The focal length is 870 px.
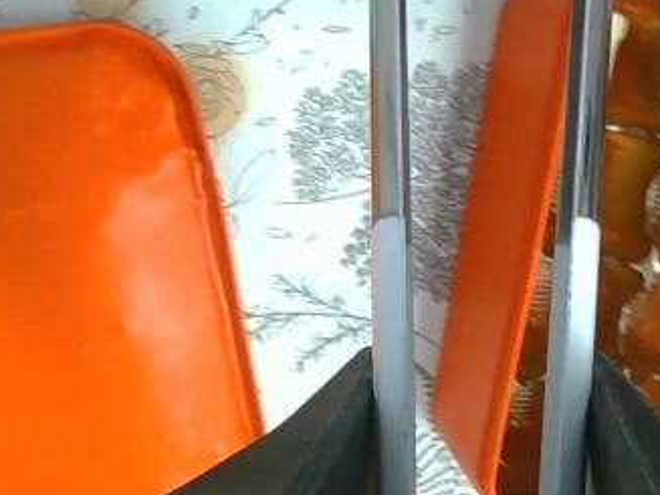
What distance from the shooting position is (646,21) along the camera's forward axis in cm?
26.7

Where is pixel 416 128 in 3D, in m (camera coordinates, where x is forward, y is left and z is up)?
(0.299, -0.031, 0.041)

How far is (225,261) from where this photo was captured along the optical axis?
0.294 meters

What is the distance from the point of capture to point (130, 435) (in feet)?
1.011

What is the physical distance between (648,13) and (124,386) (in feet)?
0.688

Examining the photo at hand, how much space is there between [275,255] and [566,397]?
194 millimetres

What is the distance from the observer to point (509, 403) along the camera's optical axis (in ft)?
0.890

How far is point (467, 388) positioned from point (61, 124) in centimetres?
15.2

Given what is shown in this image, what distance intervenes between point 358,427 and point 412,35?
0.203 m

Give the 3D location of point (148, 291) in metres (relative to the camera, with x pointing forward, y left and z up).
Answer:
(0.295, 0.056, -0.014)

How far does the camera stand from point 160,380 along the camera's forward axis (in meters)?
0.304

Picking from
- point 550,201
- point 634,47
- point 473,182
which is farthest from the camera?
point 473,182

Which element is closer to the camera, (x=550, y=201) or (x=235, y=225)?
(x=550, y=201)

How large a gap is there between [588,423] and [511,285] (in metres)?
0.154

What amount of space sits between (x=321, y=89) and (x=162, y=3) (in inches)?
2.13

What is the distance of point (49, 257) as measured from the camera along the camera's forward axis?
28.6 centimetres

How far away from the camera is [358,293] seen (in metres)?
0.312

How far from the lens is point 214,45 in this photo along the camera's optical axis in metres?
0.280

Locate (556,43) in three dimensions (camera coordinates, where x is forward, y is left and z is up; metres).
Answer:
(0.248, -0.066, 0.060)

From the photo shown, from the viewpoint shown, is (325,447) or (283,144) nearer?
(325,447)

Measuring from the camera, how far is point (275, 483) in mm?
89

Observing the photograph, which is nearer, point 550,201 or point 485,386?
point 550,201

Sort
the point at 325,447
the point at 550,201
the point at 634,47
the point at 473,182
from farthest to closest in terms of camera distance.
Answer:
the point at 473,182
the point at 634,47
the point at 550,201
the point at 325,447
